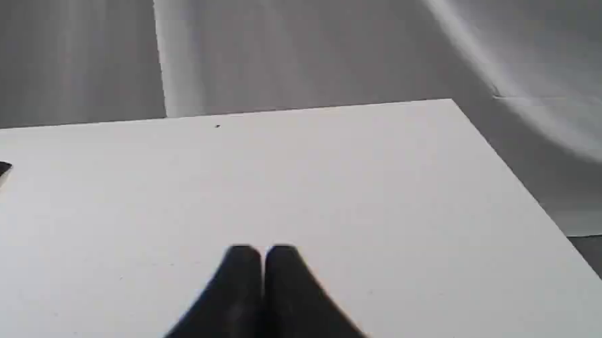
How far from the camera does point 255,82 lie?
1456mm

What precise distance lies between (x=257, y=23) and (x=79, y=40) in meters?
0.41

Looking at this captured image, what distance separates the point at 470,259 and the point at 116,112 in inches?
46.07

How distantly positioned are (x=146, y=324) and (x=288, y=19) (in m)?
1.09

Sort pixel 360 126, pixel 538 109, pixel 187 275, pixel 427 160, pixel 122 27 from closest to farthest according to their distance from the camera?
pixel 187 275 < pixel 427 160 < pixel 360 126 < pixel 122 27 < pixel 538 109

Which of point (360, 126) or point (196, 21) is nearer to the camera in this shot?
point (360, 126)

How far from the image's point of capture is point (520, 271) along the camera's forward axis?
44.4 cm

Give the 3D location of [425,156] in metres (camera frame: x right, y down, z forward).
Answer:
(0.118, -0.012, 0.592)

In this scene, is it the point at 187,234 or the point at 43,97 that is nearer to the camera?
the point at 187,234

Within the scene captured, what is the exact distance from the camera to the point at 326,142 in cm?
62.2

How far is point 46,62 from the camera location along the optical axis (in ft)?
4.58

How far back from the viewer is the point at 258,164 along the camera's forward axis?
0.58m

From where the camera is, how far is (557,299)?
42.1cm

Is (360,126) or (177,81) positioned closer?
(360,126)

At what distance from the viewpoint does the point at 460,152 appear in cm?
59.5

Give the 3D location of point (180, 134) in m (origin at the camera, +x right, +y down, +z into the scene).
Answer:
(-0.129, -0.037, 0.647)

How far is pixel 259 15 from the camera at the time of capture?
1.39 meters

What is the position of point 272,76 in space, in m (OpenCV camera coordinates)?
(-0.068, -0.223, 1.453)

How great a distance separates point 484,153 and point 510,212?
3.81 inches

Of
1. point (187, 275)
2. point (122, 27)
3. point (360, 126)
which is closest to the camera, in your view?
point (187, 275)

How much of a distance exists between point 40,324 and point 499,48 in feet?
4.33

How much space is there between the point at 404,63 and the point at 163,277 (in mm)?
1138

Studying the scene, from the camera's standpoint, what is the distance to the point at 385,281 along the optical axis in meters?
0.44
